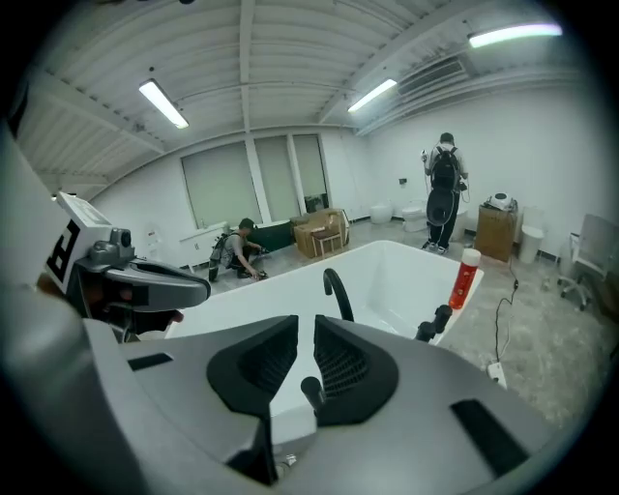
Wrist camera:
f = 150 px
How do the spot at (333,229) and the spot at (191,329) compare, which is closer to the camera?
the spot at (191,329)

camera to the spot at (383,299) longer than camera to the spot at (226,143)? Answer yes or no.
no

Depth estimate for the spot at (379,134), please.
3.15 metres

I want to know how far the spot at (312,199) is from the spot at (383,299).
3.24 metres

